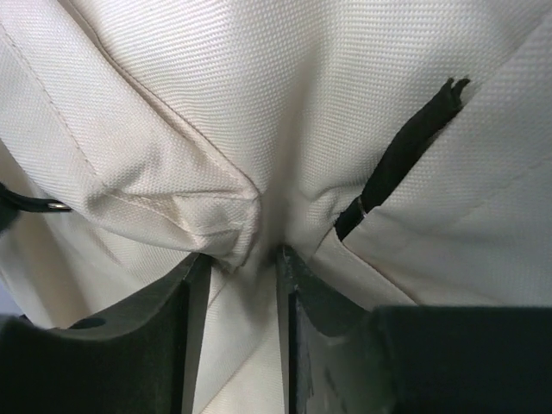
Query: What depth does the camera see the spot at pixel (50,187) at? Reply in plain English.
Result: That's 12.0 cm.
Query: Please estimate how far the spot at pixel (177,20) lies from the spot at pixel (297,134). Reply in plain English.
Result: Roughly 4.5 cm.
Query: The spot at pixel (538,172) and the spot at pixel (104,196): which one is nearer to the camera? Reply in plain English.
Result: The spot at pixel (538,172) is in front.
